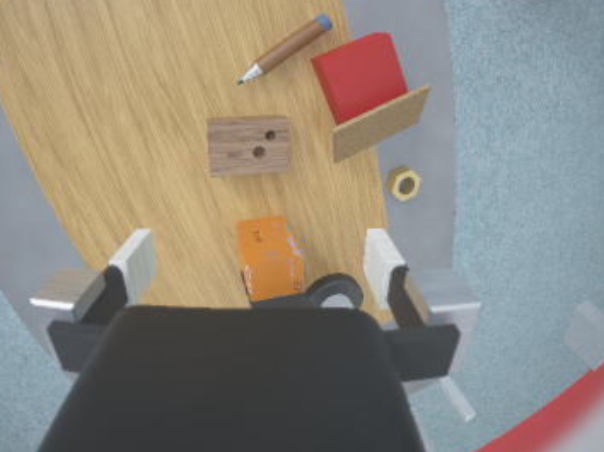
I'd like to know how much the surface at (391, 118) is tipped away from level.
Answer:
Around 42 degrees
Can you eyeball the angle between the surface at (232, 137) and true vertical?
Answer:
Around 90 degrees
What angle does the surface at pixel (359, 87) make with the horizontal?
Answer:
Around 0 degrees
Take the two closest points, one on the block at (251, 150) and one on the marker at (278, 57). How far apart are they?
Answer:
Around 4 centimeters
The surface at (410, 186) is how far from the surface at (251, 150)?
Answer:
Around 22 centimeters
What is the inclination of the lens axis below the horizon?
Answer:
Around 57 degrees
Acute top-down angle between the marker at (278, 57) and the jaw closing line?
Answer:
Around 35 degrees
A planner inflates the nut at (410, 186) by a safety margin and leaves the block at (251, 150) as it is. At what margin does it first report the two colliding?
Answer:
Around 14 centimeters
